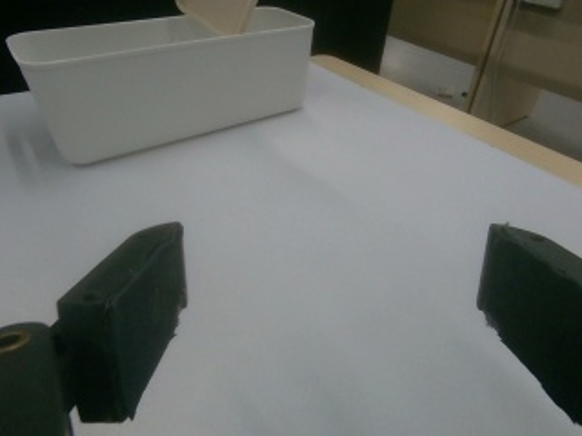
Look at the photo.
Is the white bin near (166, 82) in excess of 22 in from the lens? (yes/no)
no

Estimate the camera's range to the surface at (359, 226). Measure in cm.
30

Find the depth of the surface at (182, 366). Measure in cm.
21

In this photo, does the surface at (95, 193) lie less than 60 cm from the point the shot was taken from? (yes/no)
yes

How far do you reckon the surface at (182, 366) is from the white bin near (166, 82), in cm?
25

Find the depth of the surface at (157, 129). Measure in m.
0.37

